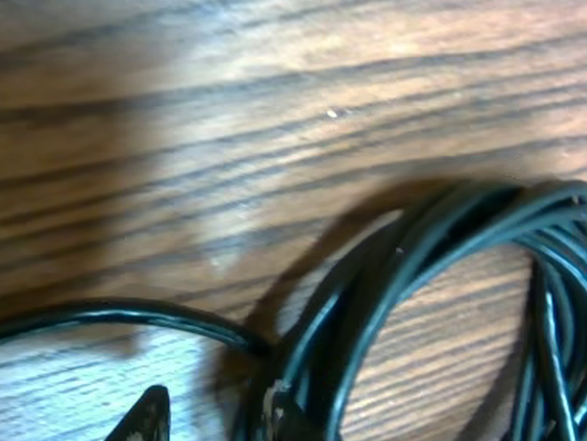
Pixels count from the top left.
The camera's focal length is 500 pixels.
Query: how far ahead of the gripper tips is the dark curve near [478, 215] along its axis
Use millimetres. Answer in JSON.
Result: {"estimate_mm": 34}
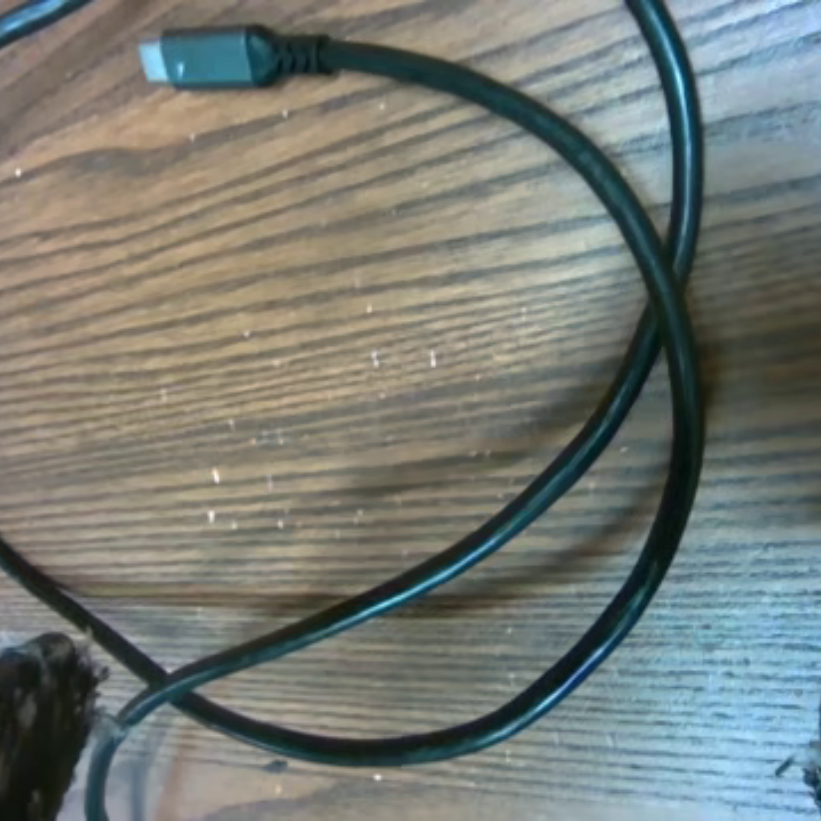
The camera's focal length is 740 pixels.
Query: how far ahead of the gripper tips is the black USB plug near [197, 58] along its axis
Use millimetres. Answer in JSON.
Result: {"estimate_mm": 84}
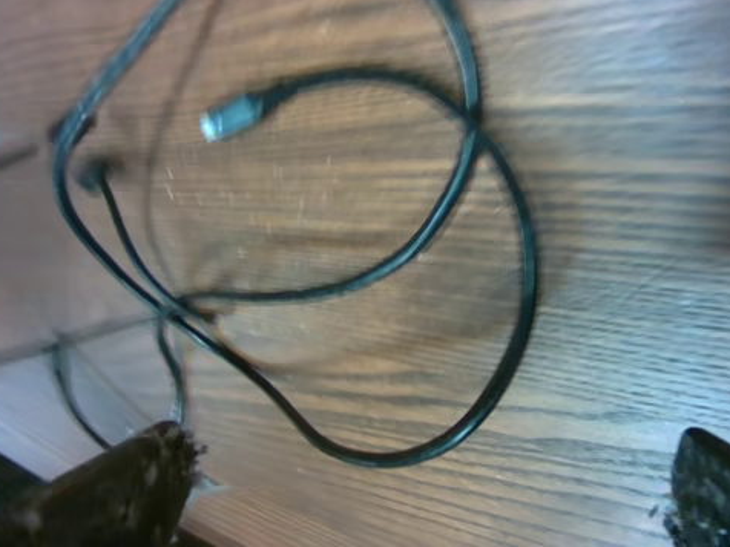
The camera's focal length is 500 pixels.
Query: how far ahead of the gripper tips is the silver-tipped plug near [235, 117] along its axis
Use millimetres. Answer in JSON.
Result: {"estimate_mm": 107}
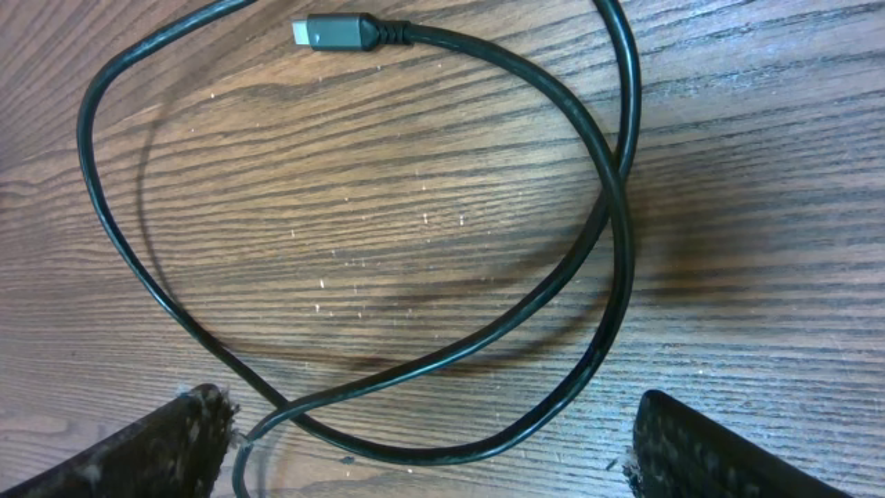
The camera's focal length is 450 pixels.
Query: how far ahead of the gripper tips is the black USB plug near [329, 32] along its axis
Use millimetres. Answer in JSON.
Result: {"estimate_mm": 85}
